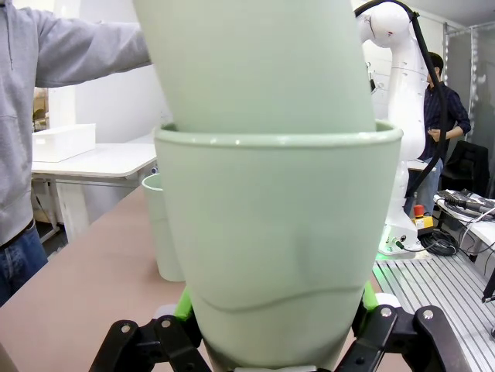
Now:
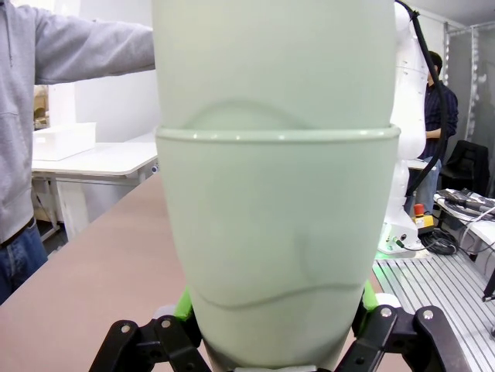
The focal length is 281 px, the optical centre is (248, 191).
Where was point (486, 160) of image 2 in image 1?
[486, 161]
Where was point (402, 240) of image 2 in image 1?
[402, 241]
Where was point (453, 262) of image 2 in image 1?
[453, 263]
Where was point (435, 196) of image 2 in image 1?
[435, 197]
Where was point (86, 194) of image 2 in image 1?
[85, 196]
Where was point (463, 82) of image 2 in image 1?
[462, 83]
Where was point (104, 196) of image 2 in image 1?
[103, 197]
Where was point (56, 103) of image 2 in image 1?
[55, 104]
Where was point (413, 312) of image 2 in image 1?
[413, 312]
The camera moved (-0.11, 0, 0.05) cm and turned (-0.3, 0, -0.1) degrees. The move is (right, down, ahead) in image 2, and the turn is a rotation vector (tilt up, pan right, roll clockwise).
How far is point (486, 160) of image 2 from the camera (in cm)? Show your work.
Match in image 1: (486, 161)
Lens distortion: too large to triangulate
Estimated depth ≈ 199.7 cm
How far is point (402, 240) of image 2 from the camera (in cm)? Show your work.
Match in image 1: (402, 241)
Lens distortion: too large to triangulate
Estimated depth ≈ 76.3 cm
